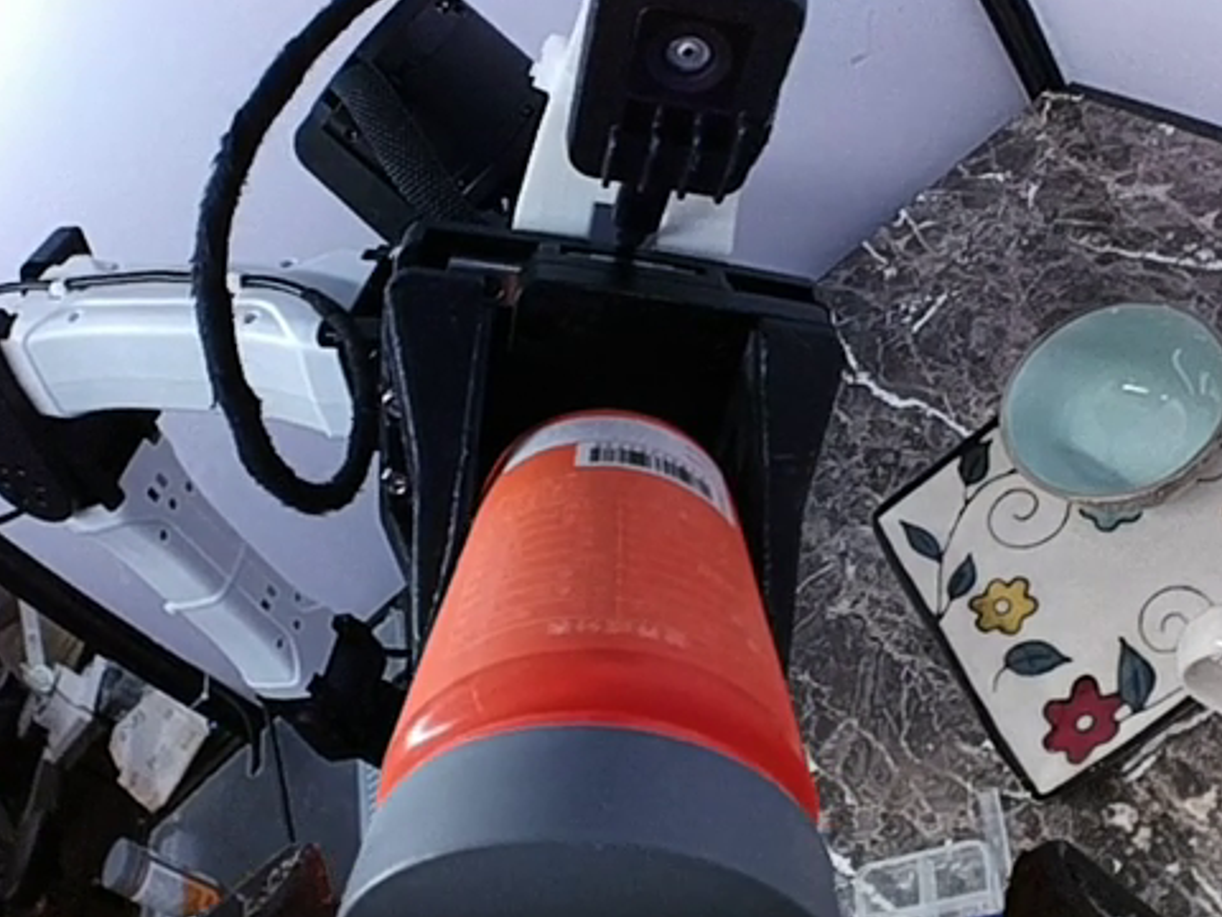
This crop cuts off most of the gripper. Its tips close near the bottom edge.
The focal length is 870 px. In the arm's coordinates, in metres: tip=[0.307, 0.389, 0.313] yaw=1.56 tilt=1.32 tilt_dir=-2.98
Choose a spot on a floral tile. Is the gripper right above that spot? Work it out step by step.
Floral tile: at (1057, 607)
Spot straight below the gripper: (677, 901)
Offset right in the picture ≈ 0.031 m
Offset up in the picture ≈ 0.208 m
Picture right, in the arm's axes = (cos(yaw), sin(yaw)) = (cos(1.56), sin(1.56)) = (0.011, 1.000)
Picture up, in the arm's axes = (-sin(yaw), cos(yaw)) = (-1.000, 0.011)
Move = offset right · picture right + offset up · picture up = 0.031 · (0.011, 1.000) + 0.208 · (-1.000, 0.011) = (-0.208, 0.033) m
Goal = tip + move = (0.307, 0.389) + (-0.208, 0.033) = (0.099, 0.422) m
Length of the move = √((-0.208)² + 0.033²) = 0.211 m
Lined up (within 0.02 m)? 0.211 ≥ 0.02, so no
